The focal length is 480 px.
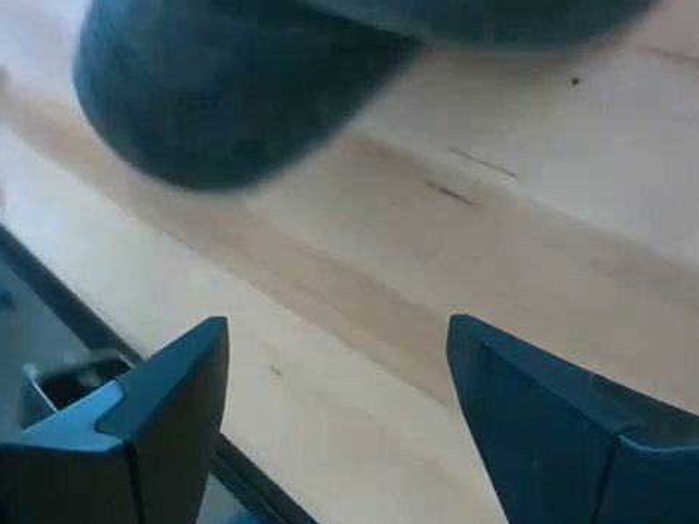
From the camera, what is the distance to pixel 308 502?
0.191 m

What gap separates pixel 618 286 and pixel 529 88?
0.202 feet

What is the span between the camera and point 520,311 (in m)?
0.150

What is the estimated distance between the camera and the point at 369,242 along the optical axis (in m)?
0.173

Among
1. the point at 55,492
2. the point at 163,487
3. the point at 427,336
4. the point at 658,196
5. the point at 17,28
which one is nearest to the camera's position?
the point at 55,492

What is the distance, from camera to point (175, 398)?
6.6 cm

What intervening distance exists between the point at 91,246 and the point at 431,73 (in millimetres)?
200

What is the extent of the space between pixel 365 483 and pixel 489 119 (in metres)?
0.133

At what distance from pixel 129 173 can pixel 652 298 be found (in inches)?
8.76

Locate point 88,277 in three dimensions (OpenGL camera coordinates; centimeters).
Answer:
(-14.6, -0.9, -25.5)

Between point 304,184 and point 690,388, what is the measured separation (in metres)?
0.133

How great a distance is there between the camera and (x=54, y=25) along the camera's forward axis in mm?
262

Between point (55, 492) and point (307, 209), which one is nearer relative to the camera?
point (55, 492)

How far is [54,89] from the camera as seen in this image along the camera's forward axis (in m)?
0.265

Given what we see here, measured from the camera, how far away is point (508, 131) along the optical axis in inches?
5.88

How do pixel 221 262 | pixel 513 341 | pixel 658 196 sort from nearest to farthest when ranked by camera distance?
pixel 513 341, pixel 658 196, pixel 221 262

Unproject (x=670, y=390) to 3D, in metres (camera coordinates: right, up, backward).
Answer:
(0.083, -0.033, -0.134)

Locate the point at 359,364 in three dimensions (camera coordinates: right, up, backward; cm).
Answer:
(0.3, -3.7, -17.7)

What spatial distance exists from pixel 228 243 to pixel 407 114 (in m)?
0.092

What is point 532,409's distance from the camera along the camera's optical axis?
3.15 inches

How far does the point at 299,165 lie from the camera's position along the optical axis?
0.608 feet

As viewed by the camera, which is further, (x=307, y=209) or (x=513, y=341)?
(x=307, y=209)

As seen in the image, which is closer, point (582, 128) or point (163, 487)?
point (163, 487)
